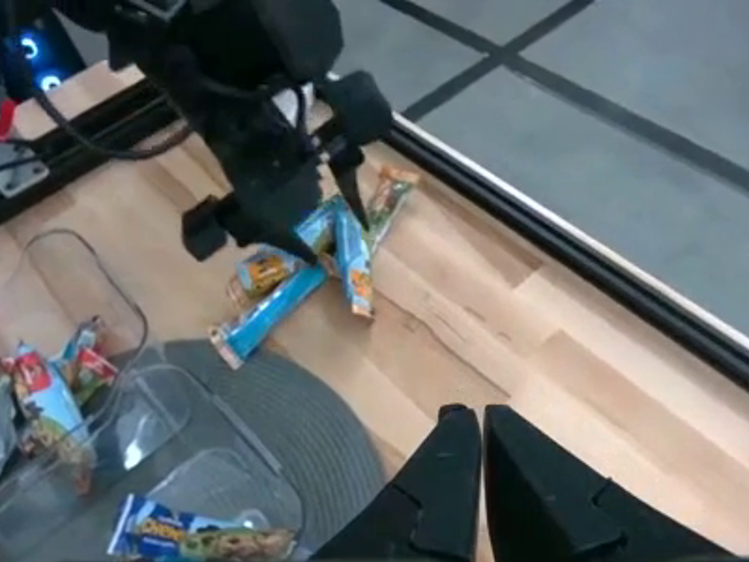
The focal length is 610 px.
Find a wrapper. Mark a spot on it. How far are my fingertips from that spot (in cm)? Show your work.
Where the fingertips would meet: at (492, 436), depth ≈ 10.9 cm
Wrapper: at (242, 334), depth ≈ 50.6 cm
Forward = object depth - fingertip depth = 50.6 - 10.9 = 39.7 cm
Right of the fingertips ≈ -16.8 cm
Down from the fingertips ≈ -1.7 cm
Total distance = √(forward² + right² + down²) = √(39.7² + (-16.8)² + (-1.7)²) = 43.1 cm
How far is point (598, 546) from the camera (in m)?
0.061
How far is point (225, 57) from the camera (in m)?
0.361
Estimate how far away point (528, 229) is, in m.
0.558
